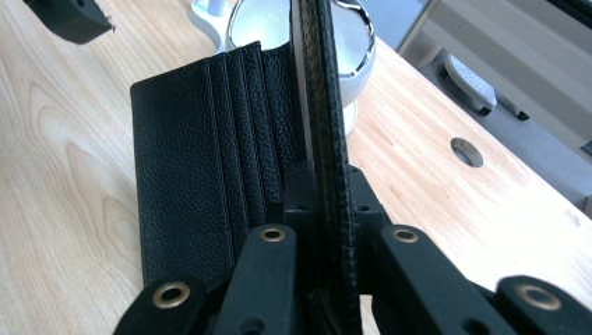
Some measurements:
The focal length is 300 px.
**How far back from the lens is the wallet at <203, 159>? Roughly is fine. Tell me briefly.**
About 16 cm from the camera.

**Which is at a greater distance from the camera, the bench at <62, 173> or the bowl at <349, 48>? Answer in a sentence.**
The bowl is further away.

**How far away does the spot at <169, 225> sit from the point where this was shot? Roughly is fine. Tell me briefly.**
16 cm from the camera.

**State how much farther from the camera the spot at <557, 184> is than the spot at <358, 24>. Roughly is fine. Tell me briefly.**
Something like 124 cm.

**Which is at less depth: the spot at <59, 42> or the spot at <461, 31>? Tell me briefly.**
The spot at <59, 42>.

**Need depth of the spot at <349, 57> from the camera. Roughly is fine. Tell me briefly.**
Estimated at 25 cm.

